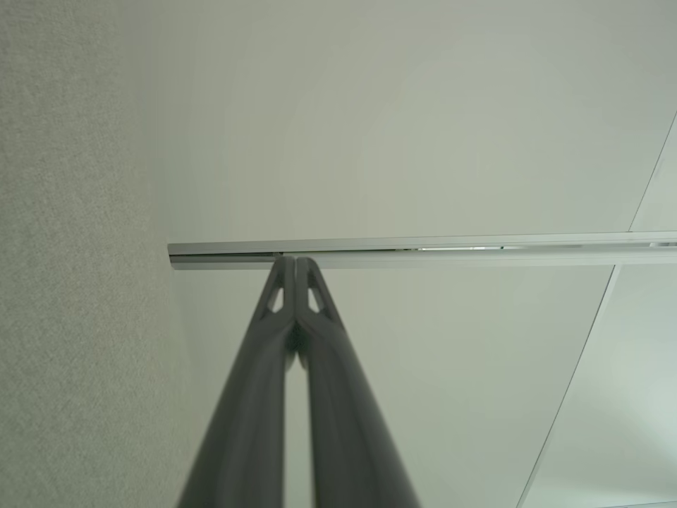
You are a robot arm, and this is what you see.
Operator: Estimate the camera's range to point x=63, y=39. (Unit: cm)
Robot: 21.3 cm.
Operator: Depth to point x=499, y=101, please. (Unit: cm)
Robot: 63.9 cm.
Operator: Tell me: point x=537, y=174 or point x=15, y=210, which is nearer the camera?
Robot: Point x=15, y=210.
Operator: Depth of point x=647, y=73 from the viewer in cm?
Robot: 63.4 cm.
Operator: What distance separates point x=614, y=53 from the camera in cm?
Robot: 61.5 cm.
Operator: Looking at this photo, what's the depth of point x=417, y=238 in cm?
Robot: 75.3 cm.
